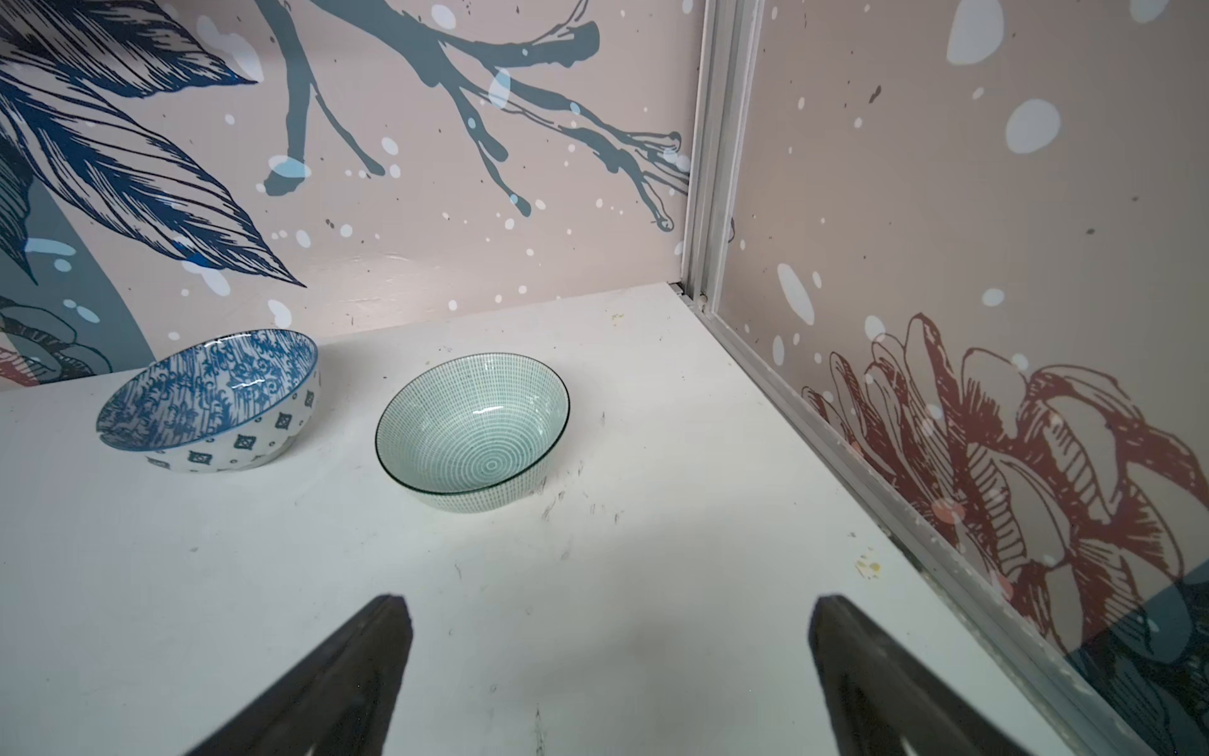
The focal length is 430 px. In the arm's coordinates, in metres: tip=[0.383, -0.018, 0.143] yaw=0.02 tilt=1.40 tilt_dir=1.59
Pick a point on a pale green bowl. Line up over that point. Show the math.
Pale green bowl: at (473, 433)
Spot straight below the gripper: below the picture
Offset right in the picture ≈ -0.094 m
Offset up in the picture ≈ 0.173 m
Picture right, in the arm's axes = (cos(yaw), sin(yaw)) = (cos(0.02), sin(0.02)) = (1.000, 0.020)
Picture up, in the arm's axes = (-sin(yaw), cos(yaw)) = (-0.020, 1.000)
Move = offset right · picture right + offset up · picture up = -0.094 · (1.000, 0.020) + 0.173 · (-0.020, 1.000) = (-0.097, 0.171) m
Target = tip + move = (0.383, -0.018) + (-0.097, 0.171) = (0.286, 0.153) m
Distance to move = √((-0.097)² + 0.171²) = 0.197 m
Lined up before the move (within 0.02 m)? 0.197 ≥ 0.02, so no
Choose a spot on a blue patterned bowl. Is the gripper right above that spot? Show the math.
Blue patterned bowl: at (208, 399)
Spot straight below the gripper: below the picture
Offset right in the picture ≈ -0.299 m
Offset up in the picture ≈ 0.198 m
Picture right, in the arm's axes = (cos(yaw), sin(yaw)) = (cos(0.02), sin(0.02)) = (1.000, 0.020)
Picture up, in the arm's axes = (-sin(yaw), cos(yaw)) = (-0.020, 1.000)
Move = offset right · picture right + offset up · picture up = -0.299 · (1.000, 0.020) + 0.198 · (-0.020, 1.000) = (-0.303, 0.192) m
Target = tip + move = (0.383, -0.018) + (-0.303, 0.192) = (0.080, 0.174) m
Distance to move = √((-0.303)² + 0.192²) = 0.359 m
Lined up (within 0.02 m)? 0.359 ≥ 0.02, so no
